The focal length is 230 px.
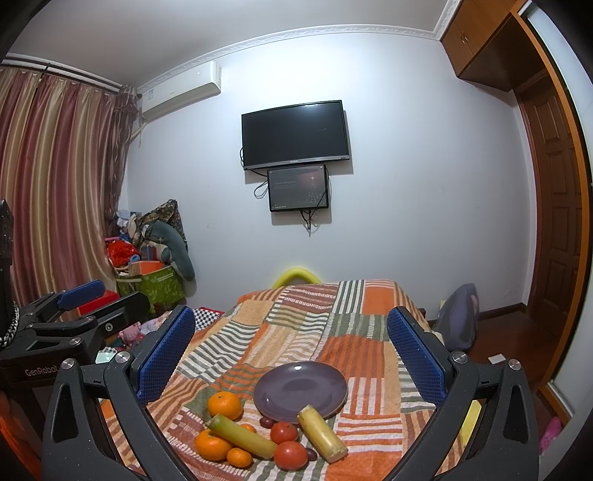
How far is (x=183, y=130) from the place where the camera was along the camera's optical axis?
5.381 feet

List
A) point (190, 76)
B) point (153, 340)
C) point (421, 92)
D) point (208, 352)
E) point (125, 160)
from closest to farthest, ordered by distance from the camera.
point (153, 340) < point (208, 352) < point (421, 92) < point (190, 76) < point (125, 160)

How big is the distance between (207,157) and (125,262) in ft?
3.499

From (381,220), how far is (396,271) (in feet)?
1.213

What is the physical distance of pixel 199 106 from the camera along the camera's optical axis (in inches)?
62.13

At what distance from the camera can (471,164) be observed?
1.217m

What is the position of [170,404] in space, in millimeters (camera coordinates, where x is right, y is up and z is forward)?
(-244, -326, 337)

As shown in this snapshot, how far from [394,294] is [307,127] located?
1.176m

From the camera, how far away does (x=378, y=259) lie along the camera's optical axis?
1486 mm

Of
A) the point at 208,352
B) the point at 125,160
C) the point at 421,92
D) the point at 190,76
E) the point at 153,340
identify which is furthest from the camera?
the point at 125,160

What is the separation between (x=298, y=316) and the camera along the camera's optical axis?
0.732m

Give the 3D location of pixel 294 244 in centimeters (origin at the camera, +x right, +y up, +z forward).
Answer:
(3.3, 0.6, 159.6)

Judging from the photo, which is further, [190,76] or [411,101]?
[190,76]

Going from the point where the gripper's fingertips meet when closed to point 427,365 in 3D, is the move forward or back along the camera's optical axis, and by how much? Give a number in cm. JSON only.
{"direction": "back", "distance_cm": 5.8}

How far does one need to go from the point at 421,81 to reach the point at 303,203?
1363 mm

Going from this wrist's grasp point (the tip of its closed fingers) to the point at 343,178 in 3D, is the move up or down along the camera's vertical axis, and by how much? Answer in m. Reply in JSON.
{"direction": "up", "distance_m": 0.481}

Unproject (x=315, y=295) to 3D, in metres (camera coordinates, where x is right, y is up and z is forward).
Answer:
(0.096, -0.186, 0.844)

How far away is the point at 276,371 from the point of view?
472 millimetres

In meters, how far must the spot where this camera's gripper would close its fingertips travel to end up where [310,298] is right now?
0.714

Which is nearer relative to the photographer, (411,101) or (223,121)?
(411,101)

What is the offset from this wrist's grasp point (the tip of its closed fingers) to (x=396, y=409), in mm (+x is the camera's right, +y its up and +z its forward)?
(201, -273, 185)

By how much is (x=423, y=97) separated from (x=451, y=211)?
2.873ft

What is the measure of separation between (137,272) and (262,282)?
3.084ft

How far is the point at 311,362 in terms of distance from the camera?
49.3 centimetres

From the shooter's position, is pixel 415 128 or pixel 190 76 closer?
pixel 415 128

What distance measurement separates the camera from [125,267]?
1.424 m

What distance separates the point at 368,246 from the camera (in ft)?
4.885
